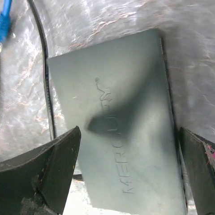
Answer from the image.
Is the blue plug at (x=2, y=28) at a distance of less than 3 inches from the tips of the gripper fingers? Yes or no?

No

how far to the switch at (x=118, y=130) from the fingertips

I estimate 0.9 centimetres.

